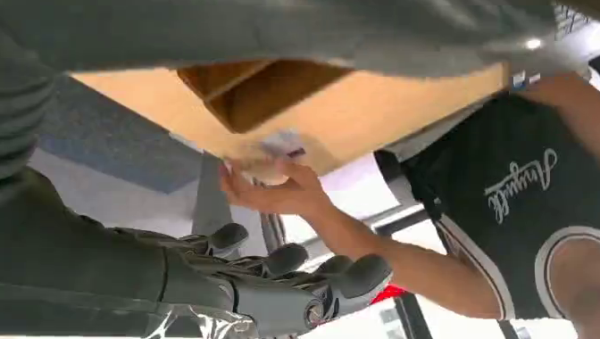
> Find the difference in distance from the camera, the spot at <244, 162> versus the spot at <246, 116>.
335 mm.
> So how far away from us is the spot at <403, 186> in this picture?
1084 mm.
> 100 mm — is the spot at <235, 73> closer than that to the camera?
No.
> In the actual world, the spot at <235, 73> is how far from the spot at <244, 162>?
363 mm.
